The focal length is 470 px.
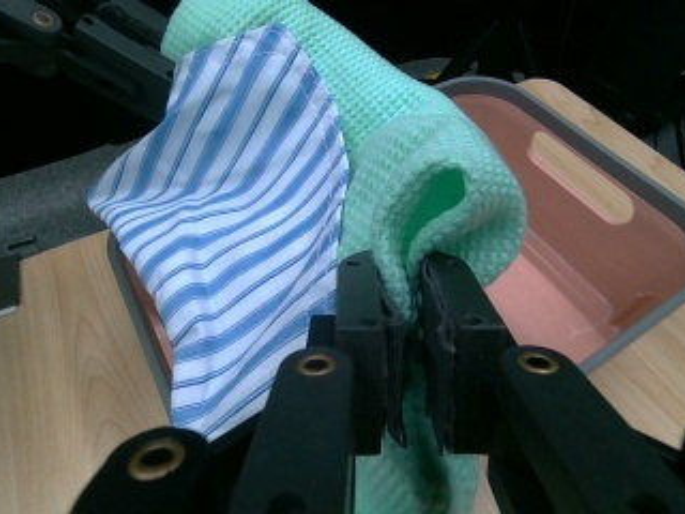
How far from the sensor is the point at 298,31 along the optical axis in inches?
5.98

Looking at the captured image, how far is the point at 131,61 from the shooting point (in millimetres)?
150

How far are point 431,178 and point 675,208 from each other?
22.2cm

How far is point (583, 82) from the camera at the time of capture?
1.440 meters

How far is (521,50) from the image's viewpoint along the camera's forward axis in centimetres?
126.9

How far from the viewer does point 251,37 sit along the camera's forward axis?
146 millimetres

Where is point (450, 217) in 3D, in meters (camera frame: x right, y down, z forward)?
(0.022, -0.008, 0.095)

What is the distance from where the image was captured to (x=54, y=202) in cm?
140.2

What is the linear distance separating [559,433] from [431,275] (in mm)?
42

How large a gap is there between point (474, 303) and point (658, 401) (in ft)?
0.862

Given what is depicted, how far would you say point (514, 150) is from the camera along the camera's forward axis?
0.327 meters

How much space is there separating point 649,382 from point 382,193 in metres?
0.266

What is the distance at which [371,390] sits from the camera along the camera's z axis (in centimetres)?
7.5

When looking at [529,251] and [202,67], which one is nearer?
[202,67]

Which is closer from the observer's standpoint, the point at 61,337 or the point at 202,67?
the point at 202,67

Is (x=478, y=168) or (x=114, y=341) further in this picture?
(x=114, y=341)

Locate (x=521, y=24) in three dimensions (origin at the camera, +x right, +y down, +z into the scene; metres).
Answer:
(0.471, -0.612, 1.199)
